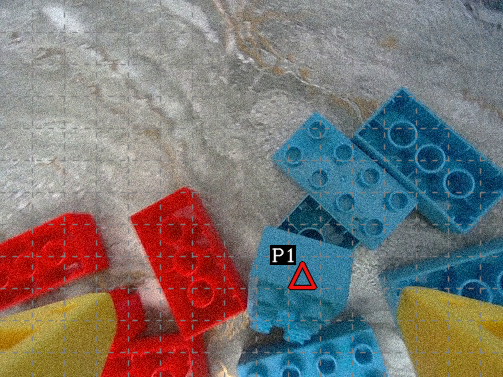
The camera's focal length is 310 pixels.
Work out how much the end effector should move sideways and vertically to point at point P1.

Right 1.5 centimetres and up 0.7 centimetres.

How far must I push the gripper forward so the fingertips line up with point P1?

0.5 centimetres.

